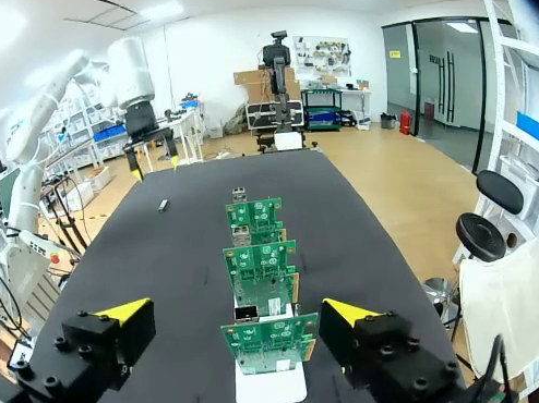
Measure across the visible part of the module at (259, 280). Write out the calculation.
Physical span ≈ 6.7 cm
Edges: (232, 284), (298, 276)
Span in the image = √((298 - 232)² + (284 - 276)²) = 66 px
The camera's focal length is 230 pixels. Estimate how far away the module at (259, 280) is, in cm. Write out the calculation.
Depth = focal length × physical span / span in the image = 230 × 6.7 / 66 = 23.3 cm
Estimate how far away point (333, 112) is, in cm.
337.3
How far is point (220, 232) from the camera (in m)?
0.466
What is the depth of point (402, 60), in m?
2.707
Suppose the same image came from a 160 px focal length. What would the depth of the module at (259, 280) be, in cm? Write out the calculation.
Depth = focal length × physical span / span in the image = 160 × 6.7 / 66 = 16.2 cm
